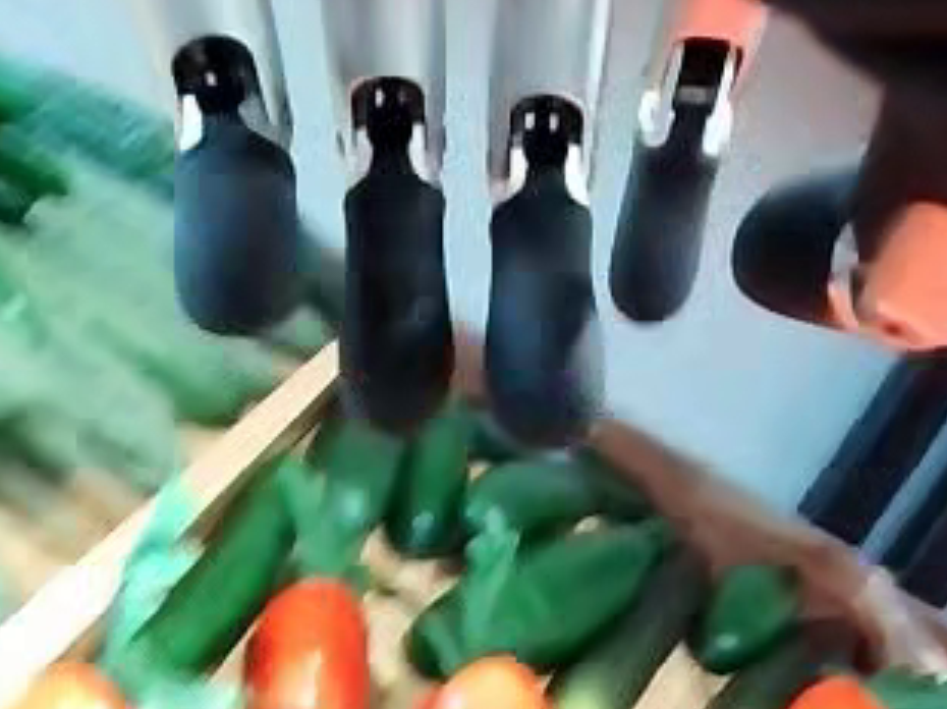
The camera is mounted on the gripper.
estimated width of the handle @ (x=545, y=349) ... 1.6 cm
length of the handle @ (x=545, y=349) ... 4.0 cm
the handle @ (x=545, y=349) camera range ... 13.4 cm
